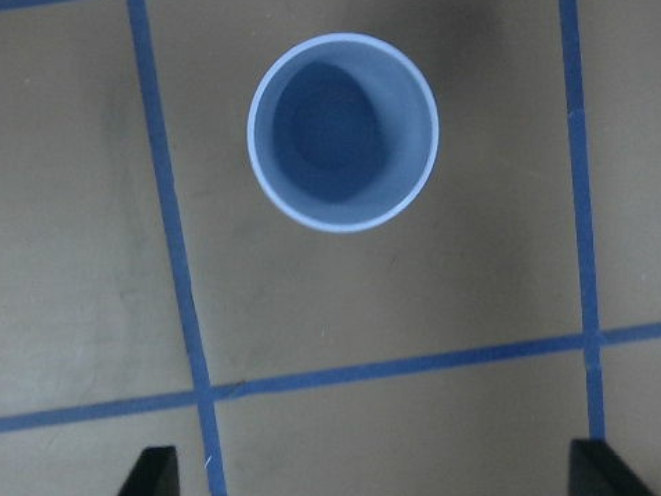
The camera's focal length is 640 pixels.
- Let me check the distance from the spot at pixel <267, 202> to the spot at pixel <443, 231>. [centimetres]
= 10.3
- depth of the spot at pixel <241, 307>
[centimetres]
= 37.9
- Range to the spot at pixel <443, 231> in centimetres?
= 37.5
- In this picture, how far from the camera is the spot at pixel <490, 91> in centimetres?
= 36.0
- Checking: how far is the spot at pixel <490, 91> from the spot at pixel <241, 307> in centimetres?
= 18.9
